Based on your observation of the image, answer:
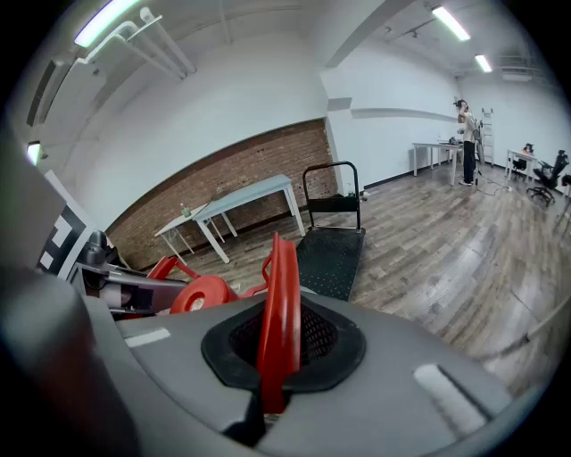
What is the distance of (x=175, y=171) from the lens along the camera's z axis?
1.600m

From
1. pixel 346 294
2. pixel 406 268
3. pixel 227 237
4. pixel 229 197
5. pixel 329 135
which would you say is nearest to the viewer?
pixel 346 294

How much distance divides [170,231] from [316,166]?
8.323 feet

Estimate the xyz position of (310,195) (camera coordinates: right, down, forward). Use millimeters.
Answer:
(380, -525, 2251)

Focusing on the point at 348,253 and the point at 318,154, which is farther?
the point at 318,154

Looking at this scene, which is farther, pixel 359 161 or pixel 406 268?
pixel 359 161

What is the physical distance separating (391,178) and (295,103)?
232.0 centimetres

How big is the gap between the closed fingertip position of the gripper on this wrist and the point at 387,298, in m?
1.052

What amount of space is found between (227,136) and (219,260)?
176.3 centimetres

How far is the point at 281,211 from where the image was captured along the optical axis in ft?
7.514

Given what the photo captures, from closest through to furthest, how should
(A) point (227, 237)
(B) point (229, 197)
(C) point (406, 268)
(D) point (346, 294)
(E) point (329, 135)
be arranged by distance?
1. (D) point (346, 294)
2. (C) point (406, 268)
3. (B) point (229, 197)
4. (E) point (329, 135)
5. (A) point (227, 237)

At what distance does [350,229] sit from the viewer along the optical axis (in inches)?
48.36

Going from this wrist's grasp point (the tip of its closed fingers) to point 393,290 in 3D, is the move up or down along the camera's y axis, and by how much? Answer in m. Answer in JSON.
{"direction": "down", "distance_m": 0.417}

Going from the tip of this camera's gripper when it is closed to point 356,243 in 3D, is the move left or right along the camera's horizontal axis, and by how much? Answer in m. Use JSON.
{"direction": "right", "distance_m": 0.596}

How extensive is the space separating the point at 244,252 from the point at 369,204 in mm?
1967

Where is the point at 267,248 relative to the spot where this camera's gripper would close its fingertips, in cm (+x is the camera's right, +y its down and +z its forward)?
(-26.2, 24.6, 161.1)

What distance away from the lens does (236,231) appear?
7.547 feet

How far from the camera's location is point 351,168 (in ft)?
6.383

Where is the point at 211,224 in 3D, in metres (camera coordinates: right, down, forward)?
(-1.336, -0.020, 2.146)

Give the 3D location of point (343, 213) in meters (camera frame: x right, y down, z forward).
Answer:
(0.815, -0.172, 1.863)

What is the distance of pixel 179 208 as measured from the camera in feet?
6.355

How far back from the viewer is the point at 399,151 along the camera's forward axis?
6.853 ft

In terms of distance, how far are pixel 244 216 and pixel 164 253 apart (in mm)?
1981

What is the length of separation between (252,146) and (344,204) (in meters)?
1.568

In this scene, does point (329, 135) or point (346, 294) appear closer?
point (346, 294)

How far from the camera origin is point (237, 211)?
2.165 metres

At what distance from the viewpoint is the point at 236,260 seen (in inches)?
66.48
